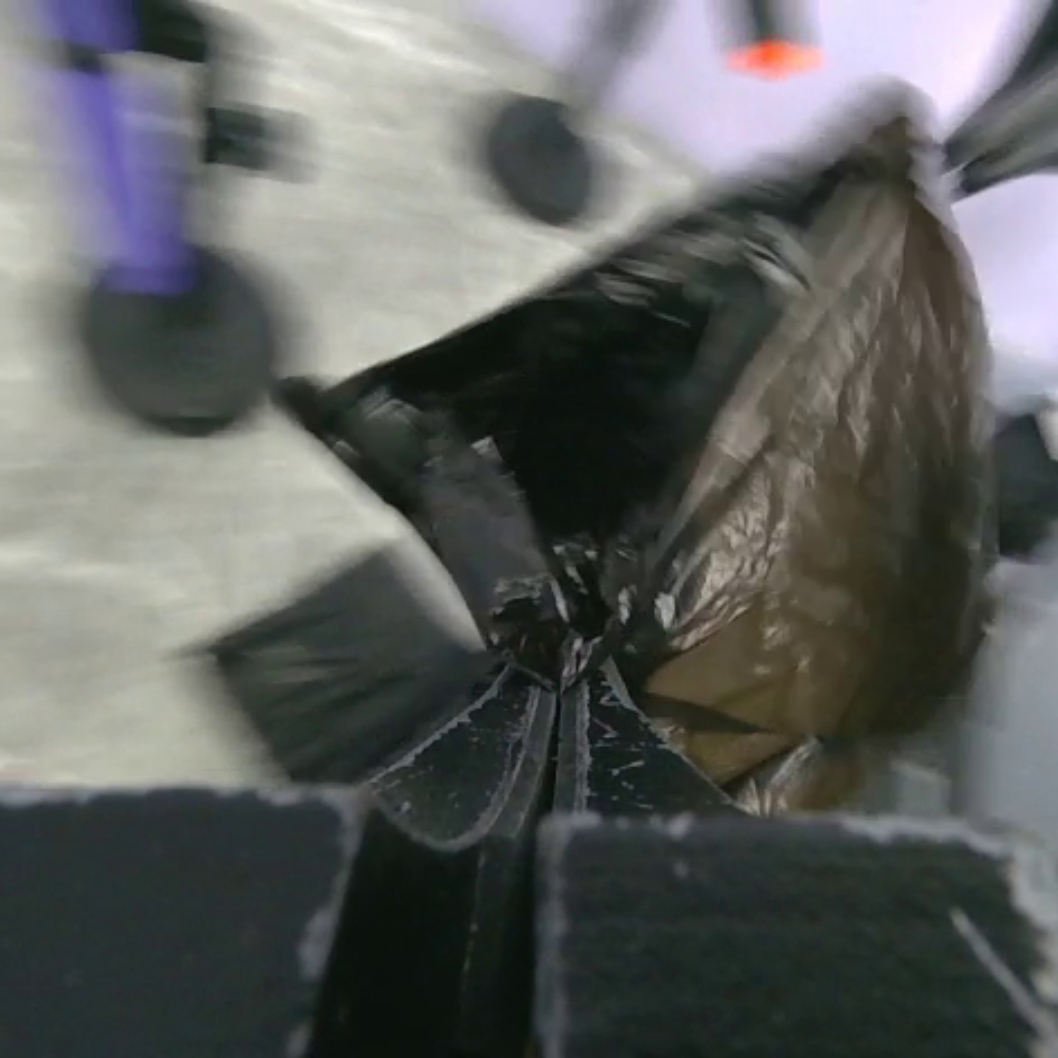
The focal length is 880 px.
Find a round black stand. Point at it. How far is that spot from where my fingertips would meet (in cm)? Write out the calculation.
Where the fingertips would meet: at (571, 648), depth ≈ 14.9 cm
Round black stand: at (189, 364), depth ≈ 43.3 cm
Ahead = object depth - fingertip depth = 43.3 - 14.9 = 28.4 cm
Right of the fingertips ≈ -20.1 cm
Down from the fingertips ≈ -10.7 cm
Straight-line distance = √(ahead² + right² + down²) = √(28.4² + (-20.1)² + (-10.7)²) = 36.4 cm
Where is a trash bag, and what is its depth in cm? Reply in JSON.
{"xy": [711, 397], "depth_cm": 14.4}
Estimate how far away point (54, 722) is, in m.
0.362
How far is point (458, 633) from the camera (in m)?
0.461
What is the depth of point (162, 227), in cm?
37.3
